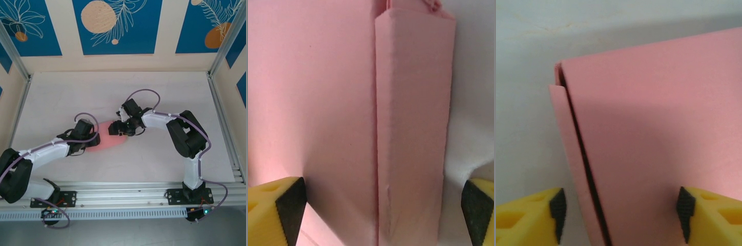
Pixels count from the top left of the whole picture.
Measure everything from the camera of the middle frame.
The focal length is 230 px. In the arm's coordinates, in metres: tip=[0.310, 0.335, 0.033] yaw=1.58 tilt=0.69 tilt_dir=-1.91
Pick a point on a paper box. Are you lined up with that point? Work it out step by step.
Paper box: pixel (313, 101)
Spot straight below the gripper: (385, 188)
Gap right in the picture ≈ -0.018 m
Gap up in the picture ≈ 0.038 m
Picture right, in the arm's axes = (cos(yaw), sin(yaw)) = (cos(1.58), sin(1.58)) = (-0.009, 1.000)
Picture up, in the arm's axes = (-sin(yaw), cos(yaw)) = (-1.000, -0.009)
Move = gap right * picture right + gap up * picture up = -0.018 * (-0.009, 1.000) + 0.038 * (-1.000, -0.009) = (-0.038, -0.018) m
Target = tip + move = (0.310, 0.335) + (-0.038, -0.018) = (0.272, 0.317) m
Distance to move = sqrt((-0.038)^2 + (-0.018)^2) = 0.042 m
Lined up (within 0.02 m)? 0.042 >= 0.02, so no
